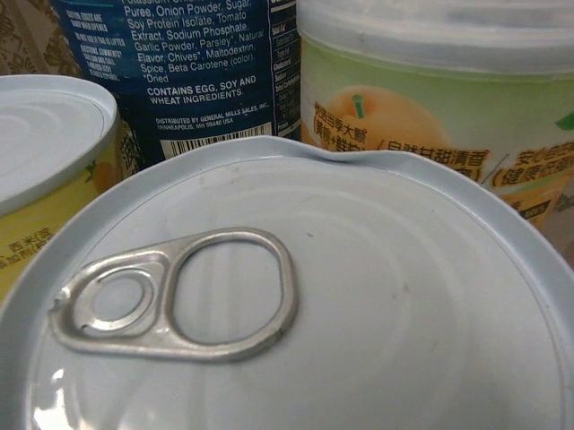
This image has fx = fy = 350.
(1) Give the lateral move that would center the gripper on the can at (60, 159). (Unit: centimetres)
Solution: Left by 4.9 centimetres.
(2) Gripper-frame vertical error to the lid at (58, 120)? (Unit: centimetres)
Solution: Up by 5.7 centimetres.
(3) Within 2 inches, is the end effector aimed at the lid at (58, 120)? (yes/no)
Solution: No.
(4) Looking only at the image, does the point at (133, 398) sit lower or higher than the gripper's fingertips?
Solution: Lower.
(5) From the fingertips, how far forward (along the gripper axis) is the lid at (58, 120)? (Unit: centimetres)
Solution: 1.9 centimetres.
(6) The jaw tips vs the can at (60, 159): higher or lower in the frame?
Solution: Lower.
